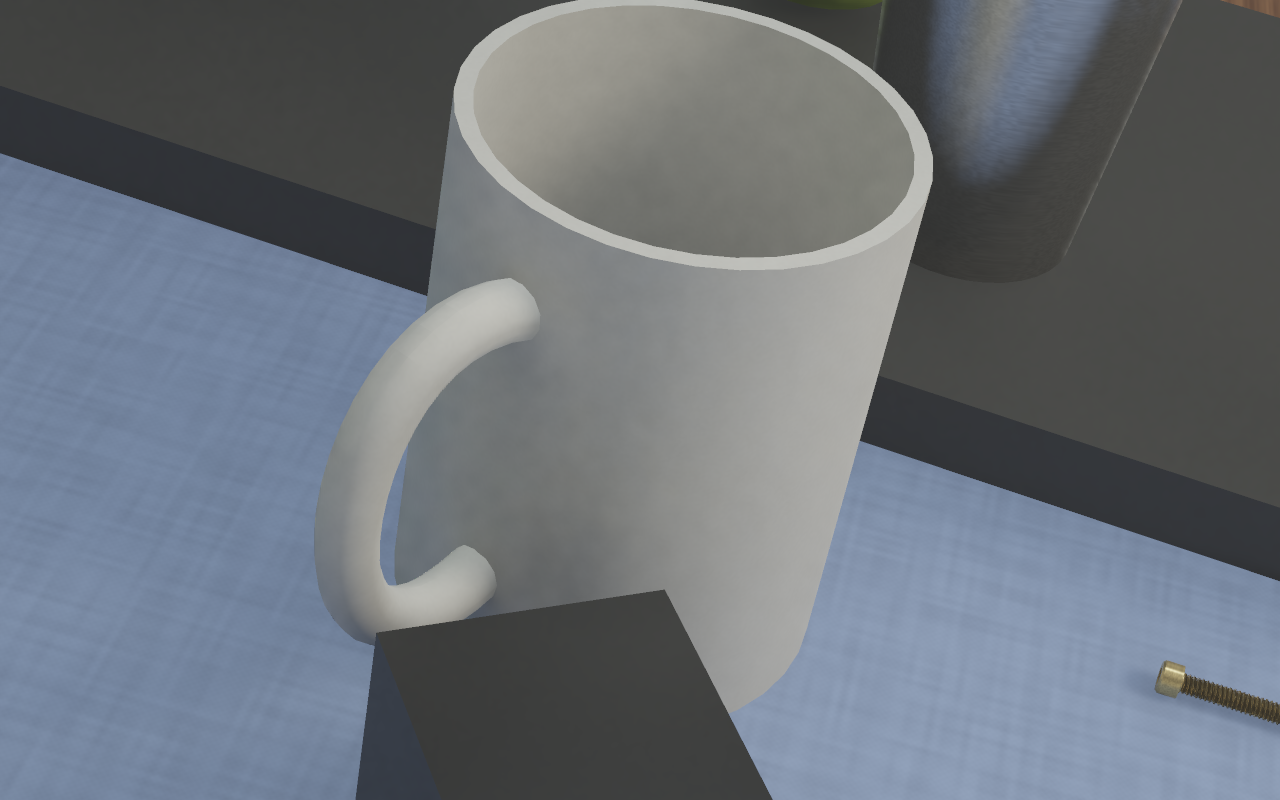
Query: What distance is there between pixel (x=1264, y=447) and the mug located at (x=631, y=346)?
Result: I get 6.6 inches.
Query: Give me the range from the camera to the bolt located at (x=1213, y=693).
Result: I'd say 17.4 inches.
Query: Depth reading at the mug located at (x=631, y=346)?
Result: 14.4 inches or so.
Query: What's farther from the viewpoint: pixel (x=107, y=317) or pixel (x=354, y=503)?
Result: That's pixel (x=107, y=317).
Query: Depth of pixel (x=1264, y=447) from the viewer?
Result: I'd estimate 18.9 inches.
